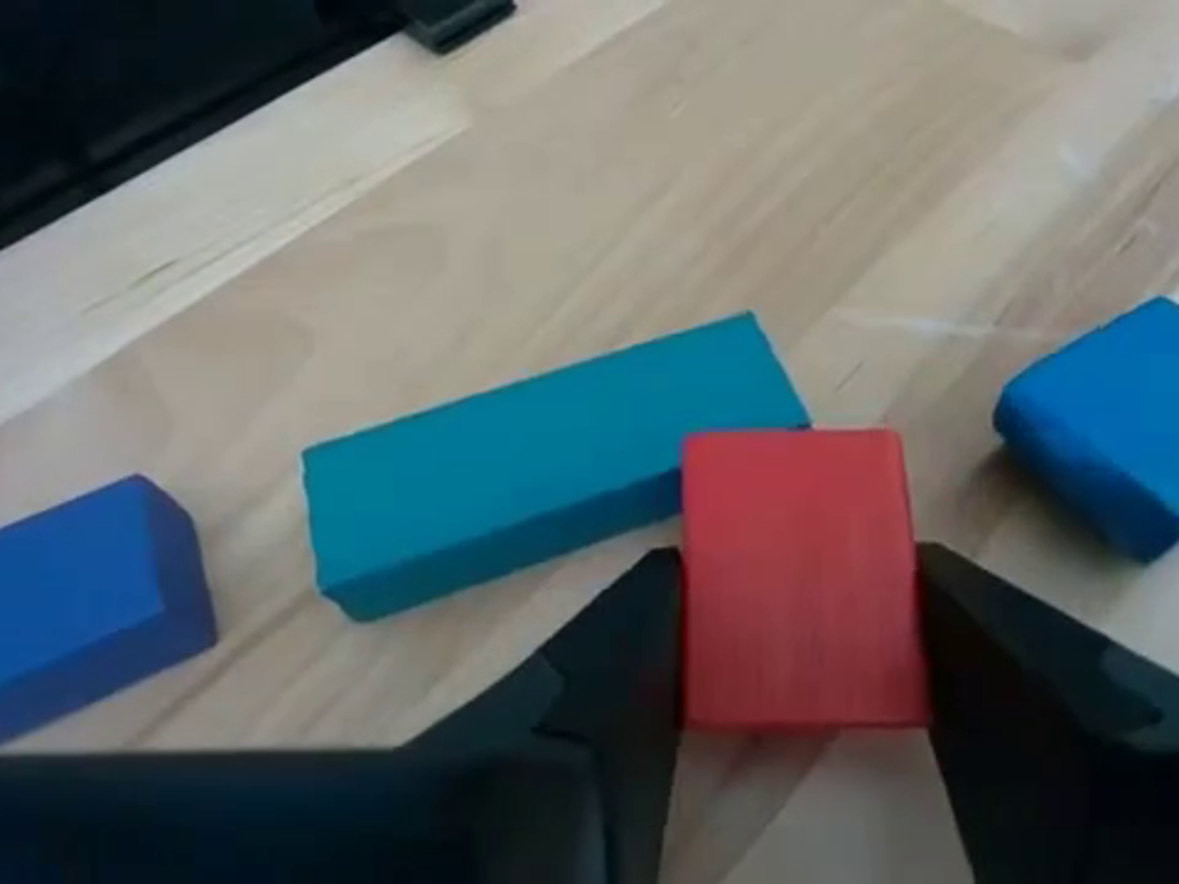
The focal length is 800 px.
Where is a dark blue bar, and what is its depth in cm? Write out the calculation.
Location: (45, 602)
Opposite edges: (10, 526), (82, 706)
Size in pixels = √((82 - 10)² + (706 - 526)²) = 194 px
Physical size ≈ 2.7 cm
Distance from the camera = focal length · physical size / size in pixels = 800 · 2.7 / 194 = 11.1 cm
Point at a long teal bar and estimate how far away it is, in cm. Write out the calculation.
Location: (548, 487)
Opposite edges: (311, 543), (792, 388)
Size in pixels = √((792 - 311)² + (543 - 388)²) = 505 px
Physical size ≈ 7.2 cm
Distance from the camera = focal length · physical size / size in pixels = 800 · 7.2 / 505 = 11.4 cm
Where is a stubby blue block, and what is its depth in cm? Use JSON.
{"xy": [1155, 418], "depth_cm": 10.9}
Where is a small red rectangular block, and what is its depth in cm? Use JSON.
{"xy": [799, 578], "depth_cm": 9.9}
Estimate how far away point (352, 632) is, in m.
0.12
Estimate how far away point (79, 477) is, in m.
0.13
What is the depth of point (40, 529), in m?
0.11
